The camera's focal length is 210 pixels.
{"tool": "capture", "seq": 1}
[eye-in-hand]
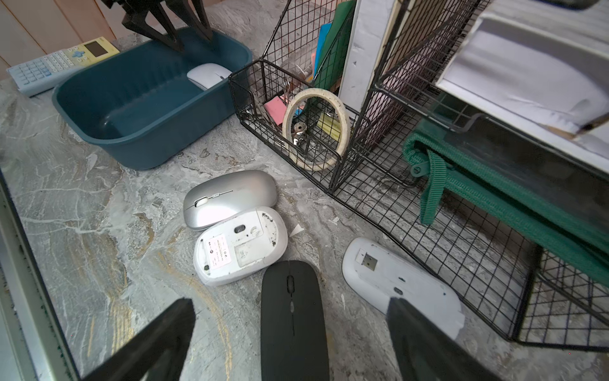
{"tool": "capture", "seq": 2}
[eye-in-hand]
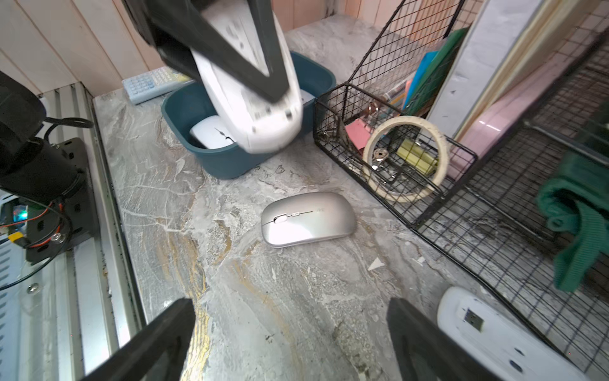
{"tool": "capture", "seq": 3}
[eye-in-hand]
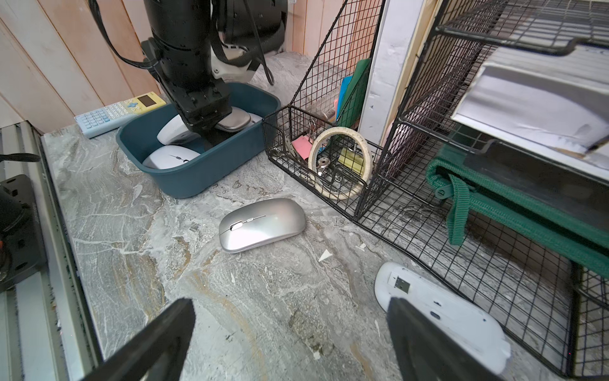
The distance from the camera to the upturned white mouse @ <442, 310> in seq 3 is 201 mm.
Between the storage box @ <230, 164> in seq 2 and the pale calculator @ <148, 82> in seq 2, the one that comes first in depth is the storage box.
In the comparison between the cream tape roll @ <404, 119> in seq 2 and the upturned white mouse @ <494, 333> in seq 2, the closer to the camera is the upturned white mouse.
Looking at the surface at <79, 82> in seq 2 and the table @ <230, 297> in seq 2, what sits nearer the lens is the table @ <230, 297> in seq 2.
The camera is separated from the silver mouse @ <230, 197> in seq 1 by 248 mm.
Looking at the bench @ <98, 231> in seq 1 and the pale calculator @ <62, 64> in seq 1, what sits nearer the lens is the bench.
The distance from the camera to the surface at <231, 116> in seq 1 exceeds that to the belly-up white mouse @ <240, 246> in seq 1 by 139 mm.
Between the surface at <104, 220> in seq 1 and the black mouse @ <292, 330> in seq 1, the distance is 252 mm.
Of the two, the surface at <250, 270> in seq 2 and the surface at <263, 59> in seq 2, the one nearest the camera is the surface at <263, 59> in seq 2.
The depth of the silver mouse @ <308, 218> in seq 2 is 242 mm.
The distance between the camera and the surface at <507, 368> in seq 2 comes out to 164 mm.
